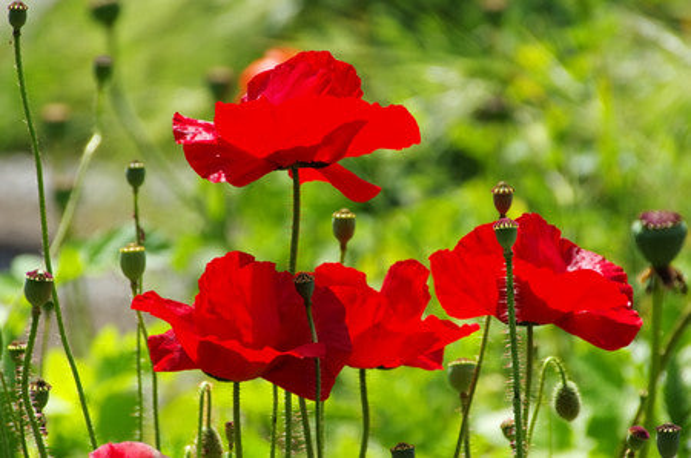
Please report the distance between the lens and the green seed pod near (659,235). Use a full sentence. Measured from the camera, the green seed pod near (659,235) is 0.671 m away.
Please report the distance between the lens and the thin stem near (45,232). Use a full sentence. Measured from the camera, the thin stem near (45,232) is 0.650 m away.
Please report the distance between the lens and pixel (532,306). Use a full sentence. Measured from the camera, pixel (532,306) is 0.652 m away.
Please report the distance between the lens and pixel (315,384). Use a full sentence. Measured from the camera, pixel (315,384) is 0.608 m away.
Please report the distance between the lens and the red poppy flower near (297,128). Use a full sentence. Measured from the camera, the red poppy flower near (297,128) is 0.637 m away.
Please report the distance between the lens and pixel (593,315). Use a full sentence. Measured from the camera, pixel (593,315) is 0.656 m away.
